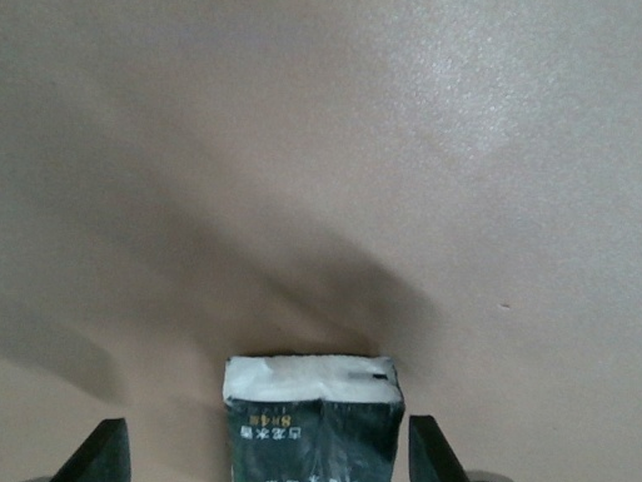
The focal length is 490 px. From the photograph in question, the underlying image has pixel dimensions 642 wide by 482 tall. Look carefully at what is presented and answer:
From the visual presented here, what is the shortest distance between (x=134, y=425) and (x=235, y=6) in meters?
0.142

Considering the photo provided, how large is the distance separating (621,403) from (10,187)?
0.693 ft

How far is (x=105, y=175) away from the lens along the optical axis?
0.436ft

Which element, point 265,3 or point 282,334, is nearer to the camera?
point 265,3

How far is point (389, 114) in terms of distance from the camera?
12.9 centimetres

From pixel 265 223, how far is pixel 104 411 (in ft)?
0.307

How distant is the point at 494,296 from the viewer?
0.153m

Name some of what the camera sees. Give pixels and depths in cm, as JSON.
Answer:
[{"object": "packet", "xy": [313, 448], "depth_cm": 14.1}]

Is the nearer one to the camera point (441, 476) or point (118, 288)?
point (441, 476)

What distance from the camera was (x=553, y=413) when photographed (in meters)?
0.174

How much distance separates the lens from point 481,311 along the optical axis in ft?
0.510

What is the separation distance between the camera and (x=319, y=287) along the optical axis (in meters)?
0.150

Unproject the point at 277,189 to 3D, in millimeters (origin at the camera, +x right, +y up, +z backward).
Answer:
(-12, 14, -136)

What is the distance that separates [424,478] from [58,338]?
0.397 feet

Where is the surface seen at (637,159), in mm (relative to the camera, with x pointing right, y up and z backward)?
(88, 23, -137)

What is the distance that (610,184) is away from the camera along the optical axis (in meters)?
0.140

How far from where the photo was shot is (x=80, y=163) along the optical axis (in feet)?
0.430

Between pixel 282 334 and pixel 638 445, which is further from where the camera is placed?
pixel 638 445
